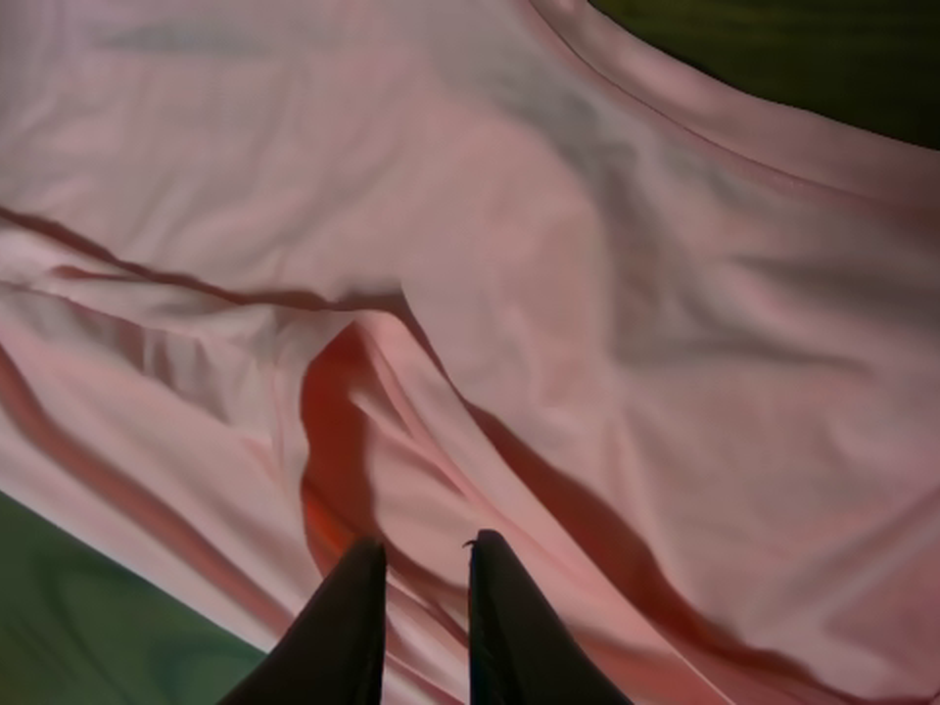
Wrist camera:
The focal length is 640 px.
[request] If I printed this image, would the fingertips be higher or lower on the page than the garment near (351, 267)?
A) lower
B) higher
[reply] A
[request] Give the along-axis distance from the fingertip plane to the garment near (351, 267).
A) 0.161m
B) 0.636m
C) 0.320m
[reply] A
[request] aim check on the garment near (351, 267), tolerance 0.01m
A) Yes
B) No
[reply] B
